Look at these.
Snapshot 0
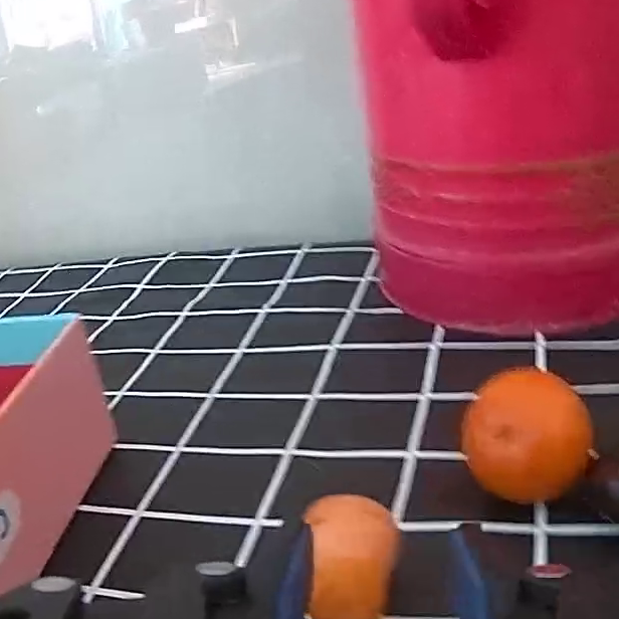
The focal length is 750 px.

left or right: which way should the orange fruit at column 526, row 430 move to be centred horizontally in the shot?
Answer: left
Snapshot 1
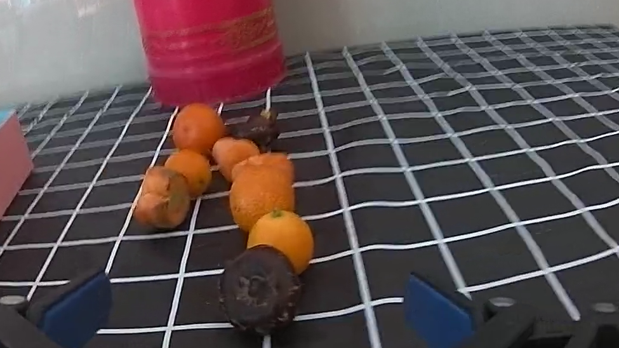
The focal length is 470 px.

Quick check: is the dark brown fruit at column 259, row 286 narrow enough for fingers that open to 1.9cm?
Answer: no
